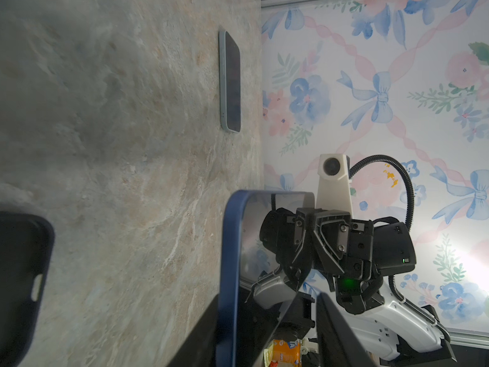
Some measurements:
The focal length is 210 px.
(1) how far left-right is the phone at (230, 75) relative to the hand
Solution: left by 67 millimetres
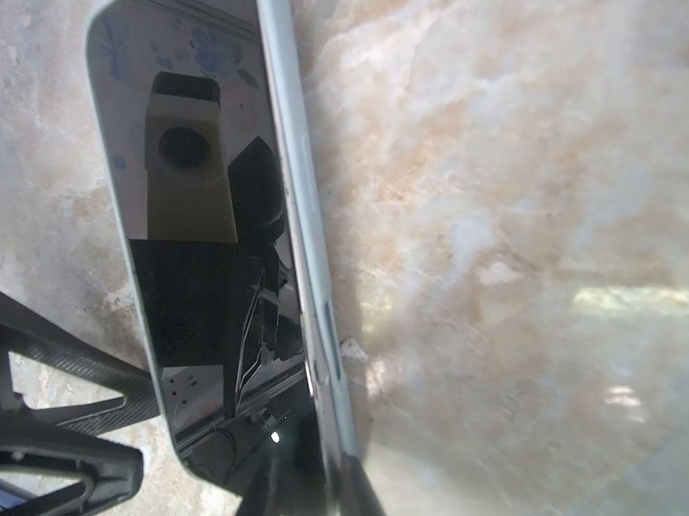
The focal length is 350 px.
(2) how far left-right is the phone at (193, 71) relative to the hand
Solution: left by 31 millimetres
